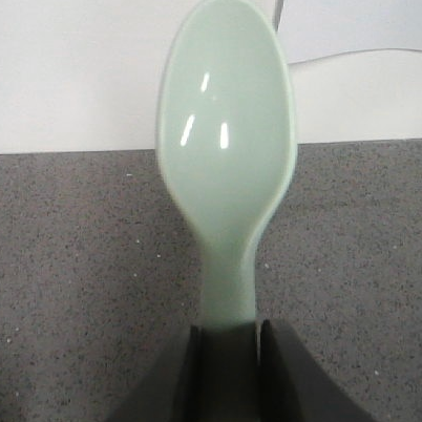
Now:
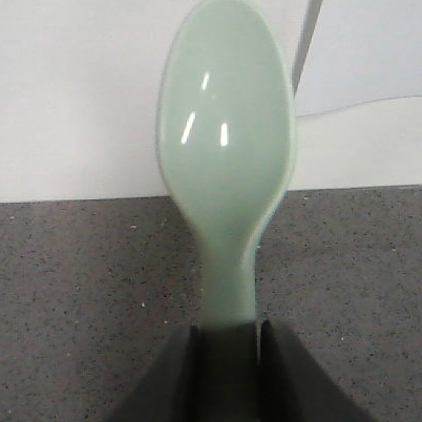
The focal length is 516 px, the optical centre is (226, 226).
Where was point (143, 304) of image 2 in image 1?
[138, 241]
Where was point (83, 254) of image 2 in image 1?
[83, 198]
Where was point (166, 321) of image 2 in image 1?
[159, 255]
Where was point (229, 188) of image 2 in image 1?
moved
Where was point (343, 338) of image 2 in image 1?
[320, 269]
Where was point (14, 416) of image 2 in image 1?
[21, 332]
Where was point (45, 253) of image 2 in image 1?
[48, 197]
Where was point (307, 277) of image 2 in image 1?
[288, 218]
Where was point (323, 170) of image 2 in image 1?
[305, 124]
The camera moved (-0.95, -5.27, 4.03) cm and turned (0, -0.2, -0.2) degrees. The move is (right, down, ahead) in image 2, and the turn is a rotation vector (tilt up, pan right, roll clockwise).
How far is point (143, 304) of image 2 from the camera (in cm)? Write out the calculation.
In image 1: (138, 241)
Lens distortion: small
Corrected for the turn = (138, 241) rotated by (0, 0.2, 0.2) degrees = (140, 241)
Disparity in y = 241 - 304 = -63 px
Pixels from centre = 241 - 226 = 15 px
Depth = (focal length * move down - pixels from centre * move ahead) / disparity = (516 * (-5.27) - 15 * 4.03) / (-63) = (-2719.32 - 60.45) / (-63) = -2779.77 / (-63) = 44.1 cm
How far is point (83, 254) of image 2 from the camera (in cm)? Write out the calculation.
In image 1: (83, 198)
Lens distortion: small
Corrected for the turn = (83, 198) rotated by (0, 0.2, 0.2) degrees = (85, 198)
Disparity in y = 198 - 254 = -56 px
Pixels from centre = 198 - 226 = -28 px
Depth = (focal length * move down - pixels from centre * move ahead) / disparity = (516 * (-5.27) - (-28) * 4.03) / (-56) = (-2719.32 - (-112.84)) / (-56) = -2606.48 / (-56) = 46.5 cm
